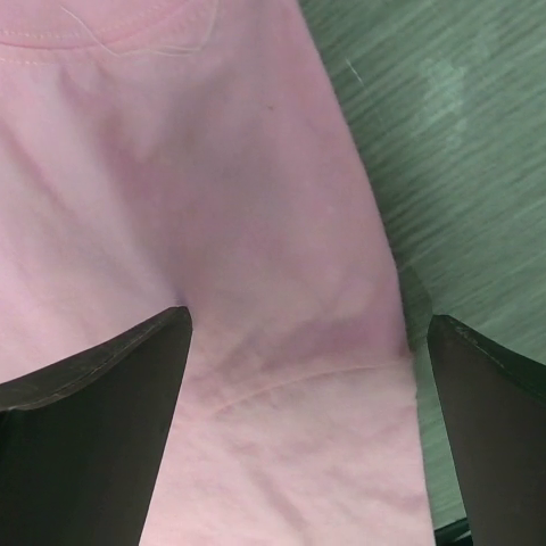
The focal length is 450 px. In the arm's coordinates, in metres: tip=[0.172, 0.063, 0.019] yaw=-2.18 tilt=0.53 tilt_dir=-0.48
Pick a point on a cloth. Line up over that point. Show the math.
Cloth: pixel (152, 158)
Where the gripper would land: (310, 313)
Offset right in the picture ≈ -0.051 m
Offset up in the picture ≈ 0.054 m
Picture right, in the arm's axes = (cos(yaw), sin(yaw)) = (cos(-2.18), sin(-2.18)) = (-0.572, -0.820)
Picture up, in the arm's axes = (-sin(yaw), cos(yaw)) = (0.820, -0.572)
Move = offset right × picture right + offset up × picture up = -0.051 × (-0.572, -0.820) + 0.054 × (0.820, -0.572) = (0.073, 0.011) m
Target = tip + move = (0.172, 0.063) + (0.073, 0.011) = (0.245, 0.074) m
Distance to move = √(0.073² + 0.011²) = 0.074 m
Lined up before the move (within 0.02 m)? 0.074 ≥ 0.02, so no
